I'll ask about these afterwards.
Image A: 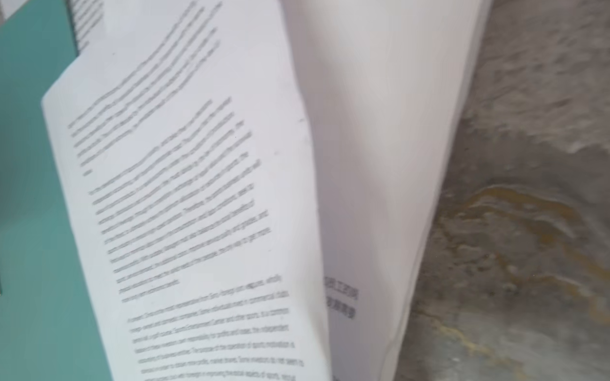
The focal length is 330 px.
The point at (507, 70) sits 0.112 m from the camera.
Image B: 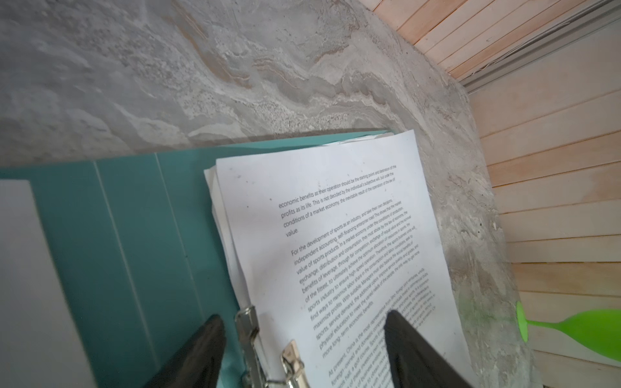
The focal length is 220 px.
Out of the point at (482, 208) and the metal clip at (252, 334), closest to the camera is the metal clip at (252, 334).
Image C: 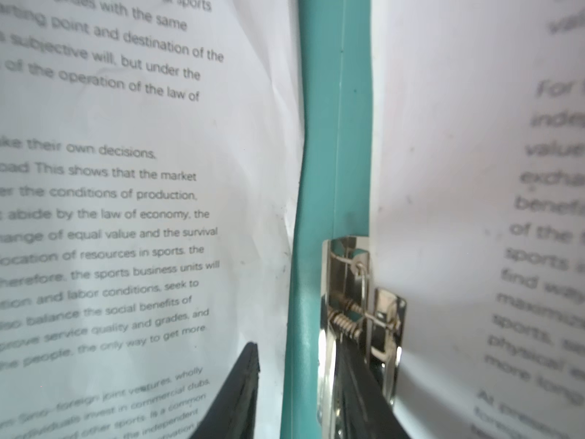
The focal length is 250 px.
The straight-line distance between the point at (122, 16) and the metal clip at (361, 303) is 0.135 m.
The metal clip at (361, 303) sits 0.104 m from the camera.
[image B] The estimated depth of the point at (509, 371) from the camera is 0.354 m.
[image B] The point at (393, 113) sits 0.262 m from the camera.
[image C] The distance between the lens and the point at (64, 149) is 0.085 m.
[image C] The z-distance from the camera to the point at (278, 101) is 0.105 m.
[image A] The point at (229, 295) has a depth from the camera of 0.157 m.
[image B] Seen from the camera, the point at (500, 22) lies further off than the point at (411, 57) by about 0.064 m.
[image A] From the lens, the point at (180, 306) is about 0.175 m away.
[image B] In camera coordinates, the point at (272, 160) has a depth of 0.138 m.
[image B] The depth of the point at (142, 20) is 0.108 m.
